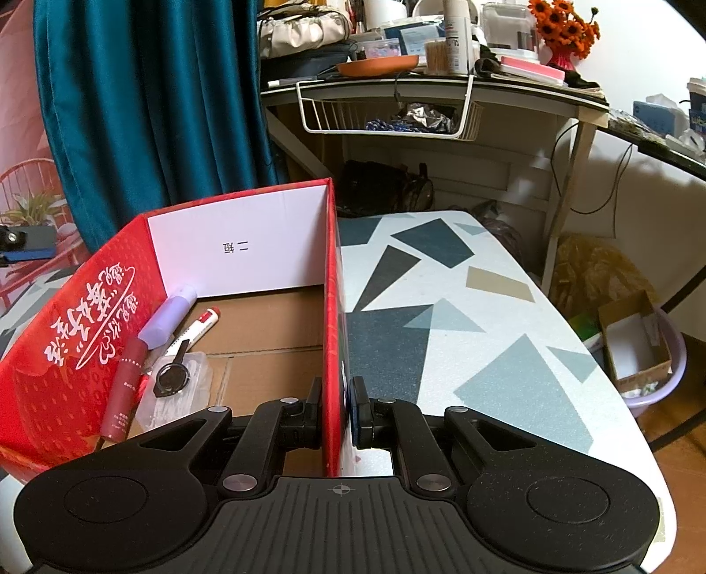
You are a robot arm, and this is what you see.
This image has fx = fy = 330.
- Quick one: depth of the surface at (187,173) (inches)? Number only.
= 21.5
- How far is the surface at (278,243) beyond the surface at (275,535) as seen from the camera (inches)? Number only.
= 12.2
- Which is closer to where the photo was taken from, the surface at (73,172) or the surface at (294,441)?
= surface at (294,441)
